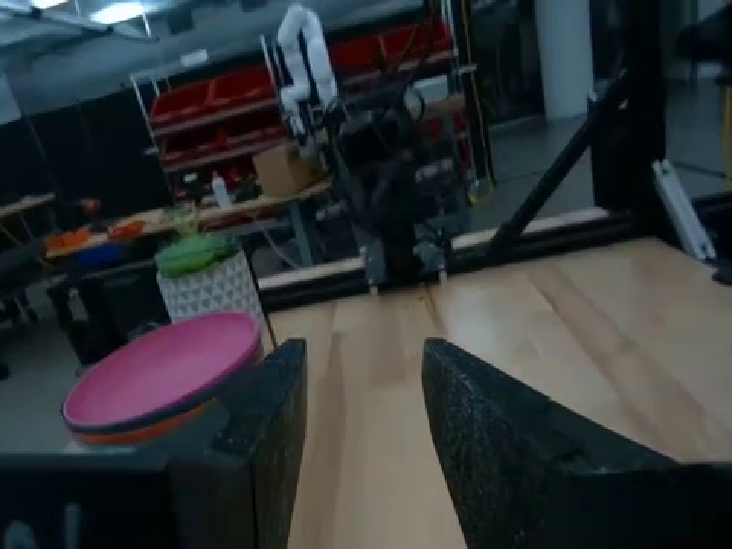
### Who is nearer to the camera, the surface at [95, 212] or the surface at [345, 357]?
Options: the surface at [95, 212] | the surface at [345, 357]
the surface at [345, 357]

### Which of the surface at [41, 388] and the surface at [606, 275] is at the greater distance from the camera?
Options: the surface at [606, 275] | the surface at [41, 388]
the surface at [41, 388]

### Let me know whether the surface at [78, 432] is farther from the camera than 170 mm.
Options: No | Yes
Yes

